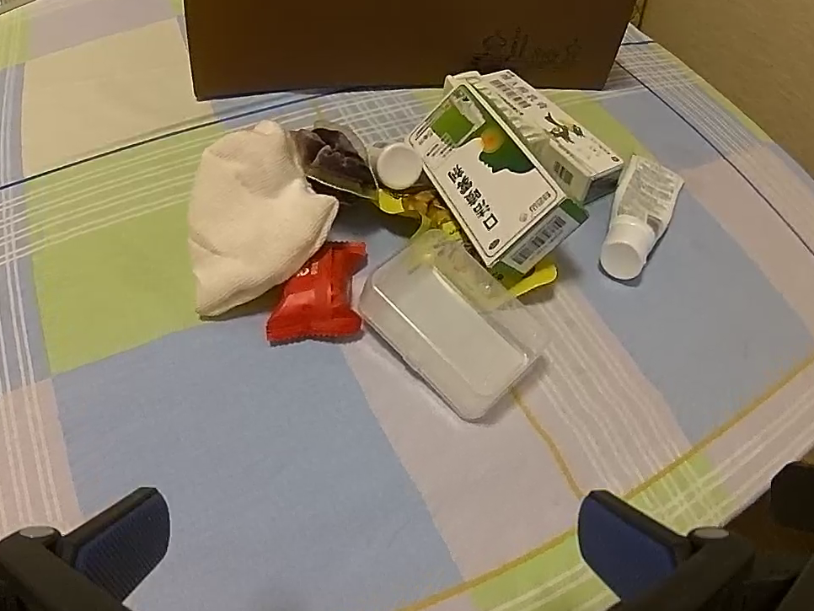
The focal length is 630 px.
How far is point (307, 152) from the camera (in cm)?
33.8
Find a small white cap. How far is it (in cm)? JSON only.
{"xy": [628, 242], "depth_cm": 34.7}
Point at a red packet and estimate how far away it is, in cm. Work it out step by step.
Position in the image: (314, 307)
Edges: (315, 253), (315, 337)
Apparent size = 337 - 253 = 84 px
Physical size ≈ 4.5 cm
Depth = focal length * physical size / apparent size = 630 * 4.5 / 84 = 33.8 cm
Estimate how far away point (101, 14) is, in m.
0.51
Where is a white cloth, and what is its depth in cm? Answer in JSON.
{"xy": [258, 219], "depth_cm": 31.4}
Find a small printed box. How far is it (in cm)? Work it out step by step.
Position in the image: (506, 204)
Edges: (452, 212), (526, 146)
Apparent size = sqrt((526 - 452)^2 + (212 - 146)^2) = 99 px
Physical size ≈ 5.5 cm
Depth = focal length * physical size / apparent size = 630 * 5.5 / 99 = 35.0 cm
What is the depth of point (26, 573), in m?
0.08
